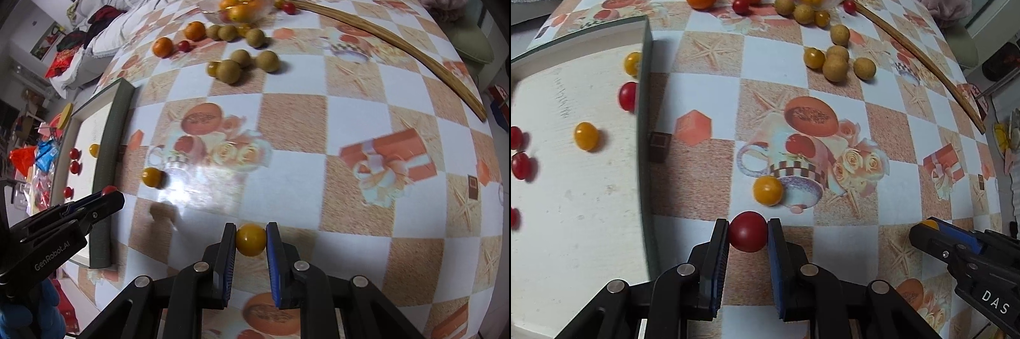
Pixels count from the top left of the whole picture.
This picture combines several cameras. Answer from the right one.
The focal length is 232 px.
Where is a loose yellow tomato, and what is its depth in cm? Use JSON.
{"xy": [768, 190], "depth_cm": 15.9}
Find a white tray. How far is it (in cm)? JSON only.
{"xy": [570, 210], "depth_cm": 14.0}
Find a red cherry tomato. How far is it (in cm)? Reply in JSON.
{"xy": [748, 231], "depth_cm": 11.0}
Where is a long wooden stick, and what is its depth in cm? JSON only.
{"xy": [930, 67], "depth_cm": 26.3}
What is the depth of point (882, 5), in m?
0.31
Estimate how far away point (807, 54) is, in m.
0.21
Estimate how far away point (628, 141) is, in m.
0.17
